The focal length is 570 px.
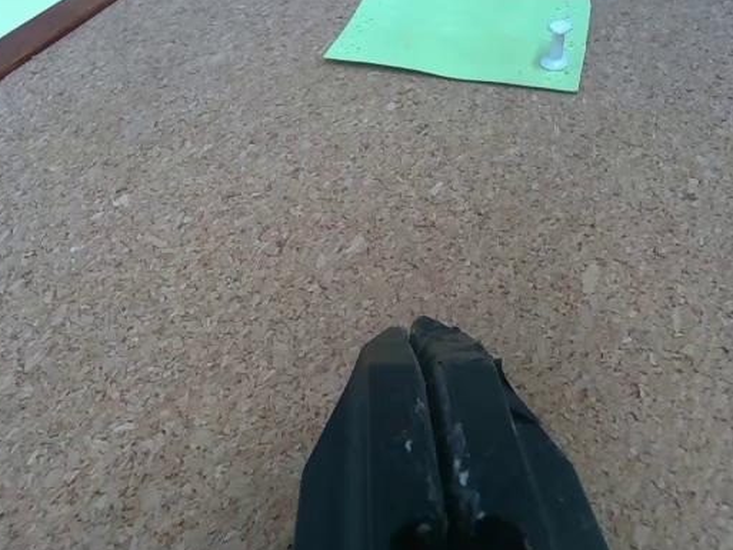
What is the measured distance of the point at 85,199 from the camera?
0.141 m

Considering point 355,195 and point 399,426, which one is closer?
point 399,426

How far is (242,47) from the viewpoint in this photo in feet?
0.599

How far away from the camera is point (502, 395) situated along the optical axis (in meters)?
0.073

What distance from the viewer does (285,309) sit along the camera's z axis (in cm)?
11.4

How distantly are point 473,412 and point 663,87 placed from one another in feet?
0.419

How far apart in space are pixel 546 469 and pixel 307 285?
0.215 feet

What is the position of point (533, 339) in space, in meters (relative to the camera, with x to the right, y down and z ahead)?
(0.032, 0.012, 0.106)

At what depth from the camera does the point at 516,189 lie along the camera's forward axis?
0.132 meters

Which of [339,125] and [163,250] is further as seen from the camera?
[339,125]

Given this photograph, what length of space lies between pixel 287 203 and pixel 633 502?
0.094 meters

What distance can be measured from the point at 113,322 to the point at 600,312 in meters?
0.098

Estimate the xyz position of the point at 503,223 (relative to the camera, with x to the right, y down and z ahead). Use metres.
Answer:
(0.031, -0.011, 0.125)

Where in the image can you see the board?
(195, 235)

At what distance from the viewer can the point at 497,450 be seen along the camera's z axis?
0.064m

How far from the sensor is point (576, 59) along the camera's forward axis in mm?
163

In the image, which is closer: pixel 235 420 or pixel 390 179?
pixel 235 420

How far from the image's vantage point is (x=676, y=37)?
0.552 feet

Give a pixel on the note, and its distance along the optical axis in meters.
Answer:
(460,37), 0.176 meters
